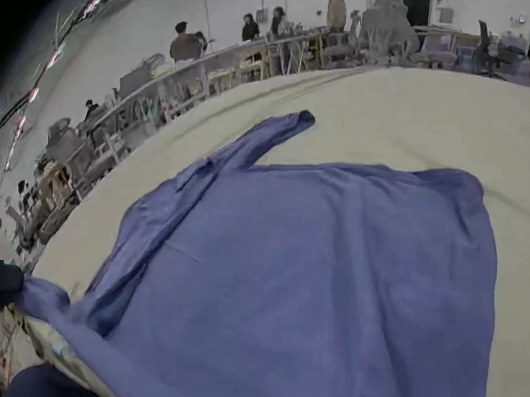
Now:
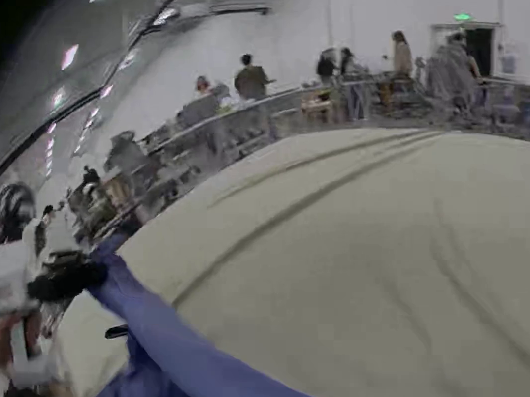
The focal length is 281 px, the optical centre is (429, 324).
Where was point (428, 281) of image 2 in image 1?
[378, 151]
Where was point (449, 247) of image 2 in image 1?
[395, 132]
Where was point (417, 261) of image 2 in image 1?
[367, 141]
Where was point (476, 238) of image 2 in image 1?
[418, 127]
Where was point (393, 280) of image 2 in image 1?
[346, 153]
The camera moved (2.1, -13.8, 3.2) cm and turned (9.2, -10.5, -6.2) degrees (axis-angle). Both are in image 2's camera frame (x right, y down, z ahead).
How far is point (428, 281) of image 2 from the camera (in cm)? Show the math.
In image 1: (378, 151)
Lens distortion: too large to triangulate
Depth by eye ≈ 36.8 cm
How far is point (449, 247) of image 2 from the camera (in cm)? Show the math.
In image 1: (395, 132)
Lens distortion: too large to triangulate
Depth by eye ≈ 42.2 cm
